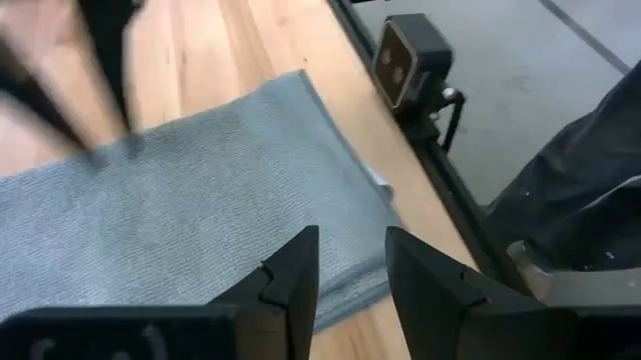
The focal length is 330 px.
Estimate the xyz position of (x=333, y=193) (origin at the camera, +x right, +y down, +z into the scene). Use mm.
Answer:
(6, 6, 187)

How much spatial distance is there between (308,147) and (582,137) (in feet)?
1.909

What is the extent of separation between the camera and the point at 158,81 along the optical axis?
0.770ft

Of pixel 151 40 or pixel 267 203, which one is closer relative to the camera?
pixel 267 203

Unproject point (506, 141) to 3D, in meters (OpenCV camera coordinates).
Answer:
(0.665, -0.153, 1.171)

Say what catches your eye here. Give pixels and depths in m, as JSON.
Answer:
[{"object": "cloth", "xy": [181, 211], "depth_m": 0.182}]

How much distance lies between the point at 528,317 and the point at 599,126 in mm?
653

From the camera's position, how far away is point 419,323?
78 millimetres

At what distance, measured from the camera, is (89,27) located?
0.128 metres

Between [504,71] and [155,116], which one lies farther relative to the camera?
[504,71]

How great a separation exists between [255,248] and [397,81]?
13.1cm

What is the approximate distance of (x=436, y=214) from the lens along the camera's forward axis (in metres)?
0.185

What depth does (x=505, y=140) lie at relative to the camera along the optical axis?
1173 mm

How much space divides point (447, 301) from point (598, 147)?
642mm

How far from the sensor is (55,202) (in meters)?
0.183

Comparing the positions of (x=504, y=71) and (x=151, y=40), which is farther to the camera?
(x=504, y=71)

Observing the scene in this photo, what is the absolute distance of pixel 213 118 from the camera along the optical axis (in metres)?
0.217

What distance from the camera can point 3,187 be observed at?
7.34 inches
